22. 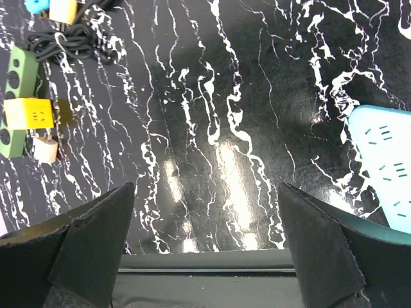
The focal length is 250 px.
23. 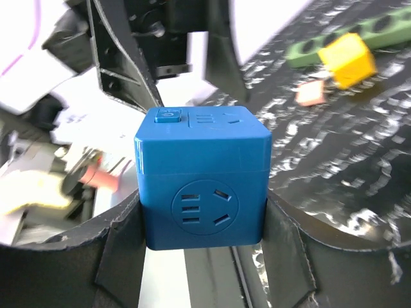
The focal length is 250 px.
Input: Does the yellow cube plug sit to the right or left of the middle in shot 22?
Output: left
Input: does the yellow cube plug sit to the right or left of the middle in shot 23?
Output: right
